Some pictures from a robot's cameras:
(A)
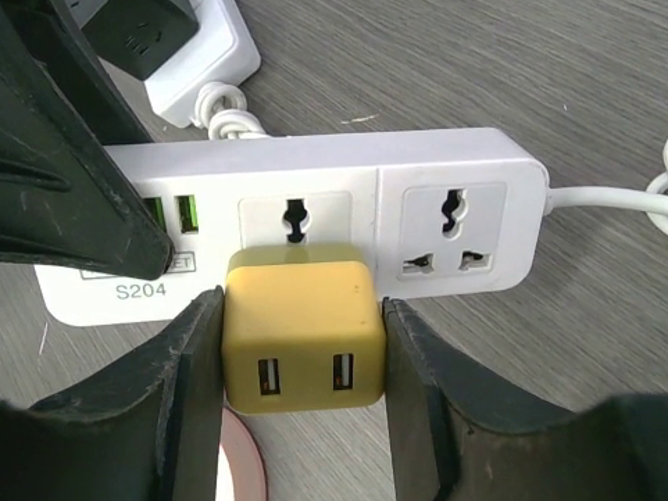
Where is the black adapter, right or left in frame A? Left
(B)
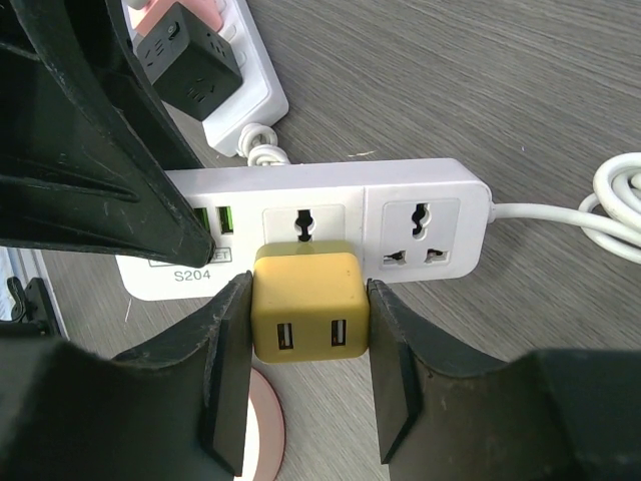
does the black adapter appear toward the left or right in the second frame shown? Left
